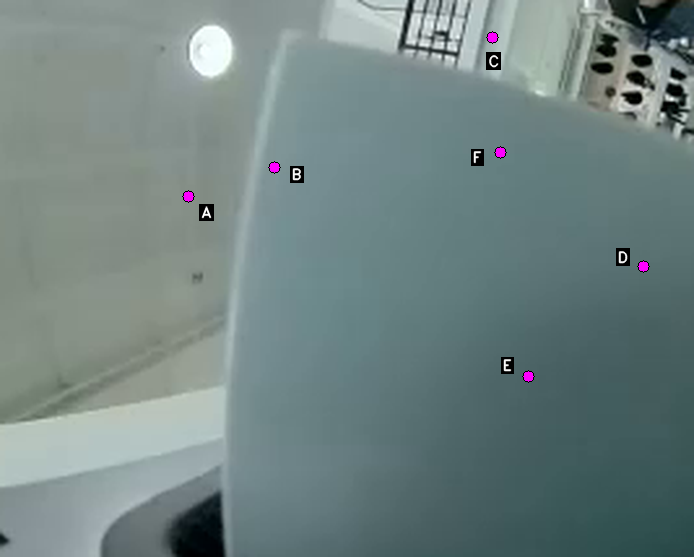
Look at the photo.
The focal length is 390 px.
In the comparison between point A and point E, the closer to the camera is point E.
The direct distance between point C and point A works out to 295.7 cm.
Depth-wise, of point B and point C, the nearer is point B.
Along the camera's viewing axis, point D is 3.8 cm out.
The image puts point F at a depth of 4.1 cm.
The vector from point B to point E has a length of 4.1 cm.
